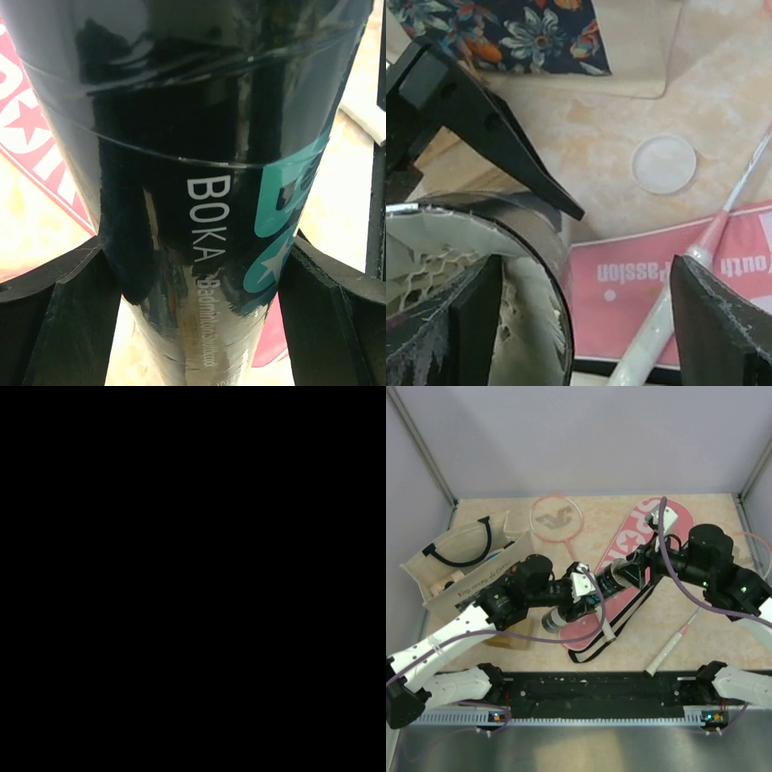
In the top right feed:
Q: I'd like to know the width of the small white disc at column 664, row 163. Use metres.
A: Approx. 0.06 m.
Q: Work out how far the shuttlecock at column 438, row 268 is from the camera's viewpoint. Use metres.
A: Approx. 0.13 m.
